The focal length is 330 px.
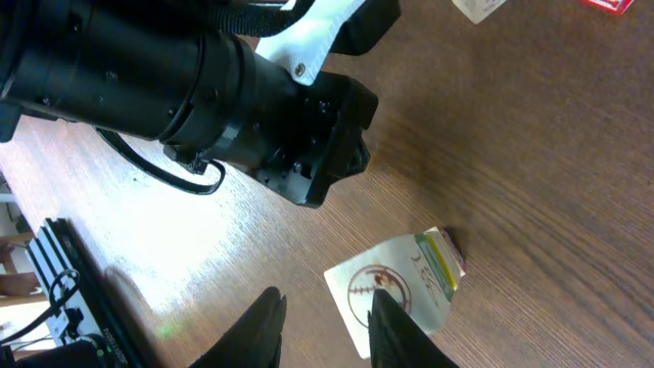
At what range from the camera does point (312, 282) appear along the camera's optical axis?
276 mm

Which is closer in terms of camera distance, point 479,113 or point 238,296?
point 479,113

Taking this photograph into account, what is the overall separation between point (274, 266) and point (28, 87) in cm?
22.2

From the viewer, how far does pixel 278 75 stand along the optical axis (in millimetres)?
164

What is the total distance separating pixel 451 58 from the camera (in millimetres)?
251

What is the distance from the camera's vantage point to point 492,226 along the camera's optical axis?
227 millimetres

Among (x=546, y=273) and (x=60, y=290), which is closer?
(x=546, y=273)

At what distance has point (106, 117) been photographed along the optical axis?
0.388ft

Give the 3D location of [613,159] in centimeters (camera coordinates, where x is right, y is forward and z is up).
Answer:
(18.1, 20.5, 1.4)

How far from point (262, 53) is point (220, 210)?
0.18 m

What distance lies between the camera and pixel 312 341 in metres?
0.27

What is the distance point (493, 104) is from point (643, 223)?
113mm

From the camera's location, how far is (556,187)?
21.5 centimetres

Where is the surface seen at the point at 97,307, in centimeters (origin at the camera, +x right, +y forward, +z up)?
(-24.6, 35.7, -13.5)

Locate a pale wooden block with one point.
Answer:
(402, 292)

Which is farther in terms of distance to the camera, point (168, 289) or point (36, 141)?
point (36, 141)

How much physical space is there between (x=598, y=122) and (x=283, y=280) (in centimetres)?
25.6

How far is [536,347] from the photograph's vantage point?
8.24 inches
